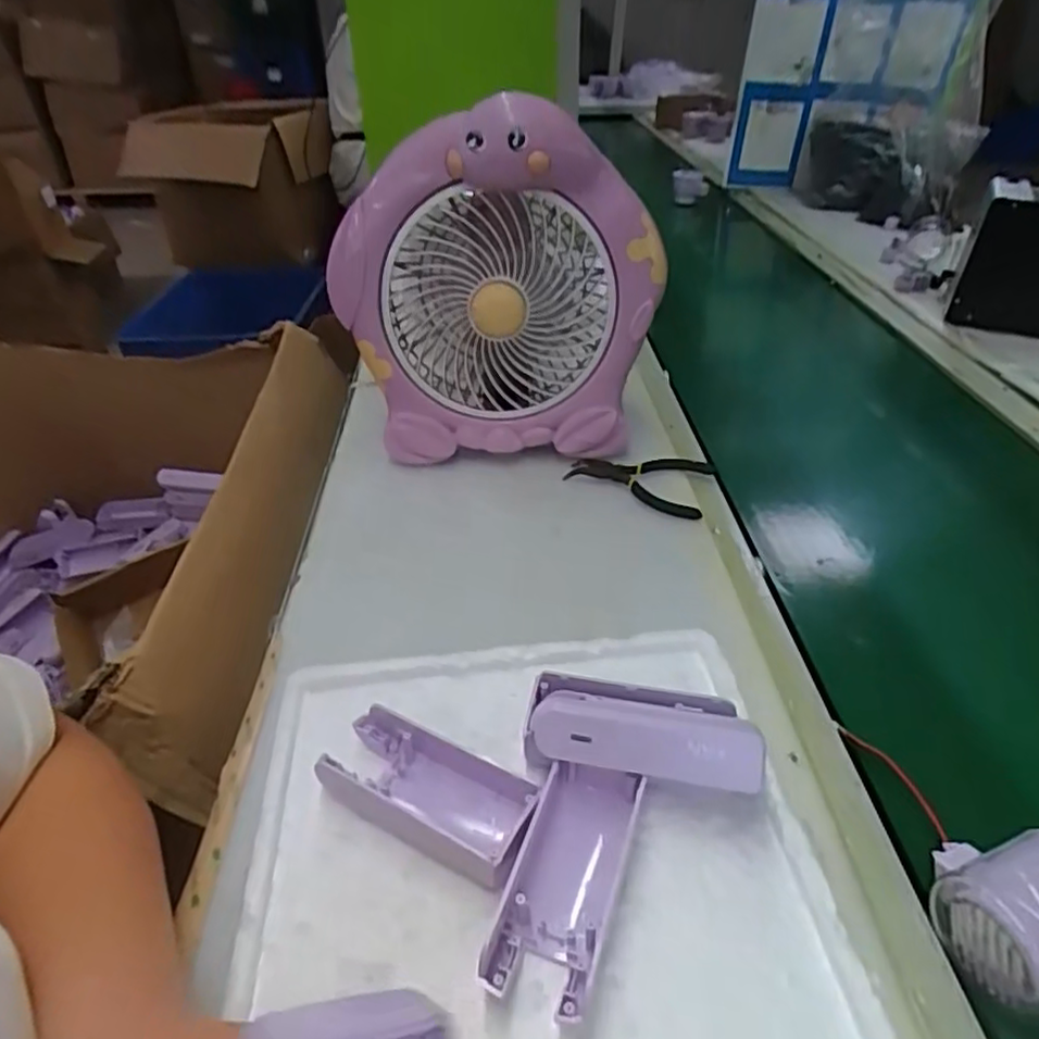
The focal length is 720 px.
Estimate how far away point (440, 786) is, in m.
0.339
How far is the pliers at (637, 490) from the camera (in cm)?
59.2
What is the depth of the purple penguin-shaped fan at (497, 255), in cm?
59.8
